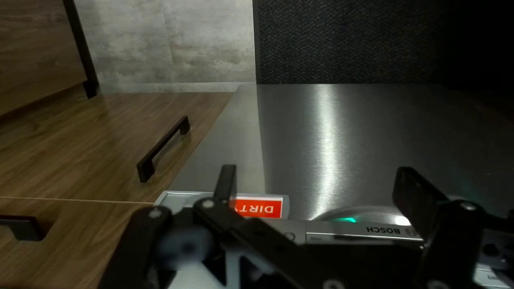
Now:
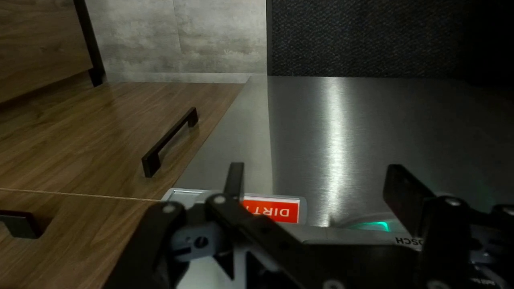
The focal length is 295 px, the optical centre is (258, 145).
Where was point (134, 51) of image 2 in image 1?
[127, 63]
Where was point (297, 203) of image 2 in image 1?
[280, 200]
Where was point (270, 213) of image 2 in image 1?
[255, 210]
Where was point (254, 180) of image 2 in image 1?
[246, 181]
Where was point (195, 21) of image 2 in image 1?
[186, 33]
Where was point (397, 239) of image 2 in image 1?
[368, 228]
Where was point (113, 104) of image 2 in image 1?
[108, 114]
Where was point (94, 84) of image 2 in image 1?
[89, 96]
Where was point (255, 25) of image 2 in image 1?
[244, 36]
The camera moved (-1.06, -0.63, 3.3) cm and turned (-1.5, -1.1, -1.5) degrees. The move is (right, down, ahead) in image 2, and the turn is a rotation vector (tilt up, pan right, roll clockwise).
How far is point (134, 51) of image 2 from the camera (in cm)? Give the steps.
Same point in image 1: (127, 63)
Lens distortion: small
With the camera's turn undone = (127, 63) rotated by (1.5, 1.1, 1.5) degrees = (135, 52)
Disparity in x = 135 − 134 = 1 px, too small to triangulate
Estimated depth ≈ 100.3 cm
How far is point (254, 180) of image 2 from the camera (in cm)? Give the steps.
Same point in image 1: (246, 181)
Lens distortion: small
With the camera's turn undone = (246, 181) rotated by (1.5, 1.1, 1.5) degrees = (251, 173)
Disparity in y = 173 − 180 = -7 px, too small to triangulate
Estimated depth ≈ 41.3 cm
